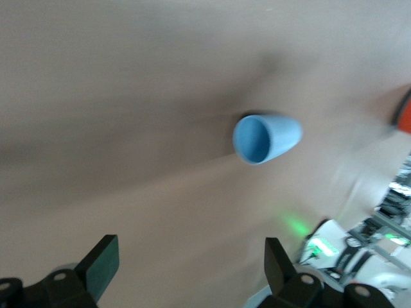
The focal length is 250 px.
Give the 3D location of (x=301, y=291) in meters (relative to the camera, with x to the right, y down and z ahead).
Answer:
(0.037, 0.054, 0.098)

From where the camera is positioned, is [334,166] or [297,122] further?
[334,166]

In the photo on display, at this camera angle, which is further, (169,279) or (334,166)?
(334,166)

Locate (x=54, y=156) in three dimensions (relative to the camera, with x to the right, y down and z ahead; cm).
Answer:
(-16.5, -0.1, 26.6)

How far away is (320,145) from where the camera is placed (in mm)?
625

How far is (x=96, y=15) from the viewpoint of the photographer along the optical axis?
0.23m

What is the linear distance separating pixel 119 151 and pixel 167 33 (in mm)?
149

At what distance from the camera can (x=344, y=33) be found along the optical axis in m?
0.47

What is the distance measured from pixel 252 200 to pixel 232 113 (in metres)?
0.24

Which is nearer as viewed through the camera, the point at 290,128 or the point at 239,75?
the point at 239,75

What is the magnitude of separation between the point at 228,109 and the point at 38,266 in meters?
0.34

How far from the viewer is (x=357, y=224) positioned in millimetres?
1288

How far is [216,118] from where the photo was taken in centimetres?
37.6

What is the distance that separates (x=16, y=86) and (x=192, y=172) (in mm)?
250

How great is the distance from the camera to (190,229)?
468mm

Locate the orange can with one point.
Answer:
(405,112)

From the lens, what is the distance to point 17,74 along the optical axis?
0.22m

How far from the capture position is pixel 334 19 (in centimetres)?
43.1
